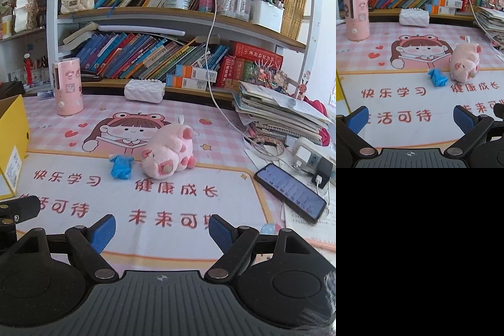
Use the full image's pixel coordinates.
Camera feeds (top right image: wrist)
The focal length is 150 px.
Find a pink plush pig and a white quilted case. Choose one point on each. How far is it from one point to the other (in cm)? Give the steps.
Pink plush pig: at (466, 62), depth ≈ 31.8 cm
White quilted case: at (414, 19), depth ≈ 57.7 cm
Difference in the image plane ≈ 21.9 cm
Depth difference = 57.7 − 31.8 = 25.9 cm
Total distance = √(difference in the image plane² + depth difference²) = √(21.9² + 25.9²) = 33.9 cm
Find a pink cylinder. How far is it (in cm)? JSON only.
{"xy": [357, 21], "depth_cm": 44.1}
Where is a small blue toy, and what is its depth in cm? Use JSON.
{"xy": [437, 78], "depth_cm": 31.8}
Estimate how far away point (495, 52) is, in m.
0.487
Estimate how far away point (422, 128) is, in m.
0.243
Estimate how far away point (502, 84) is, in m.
0.345
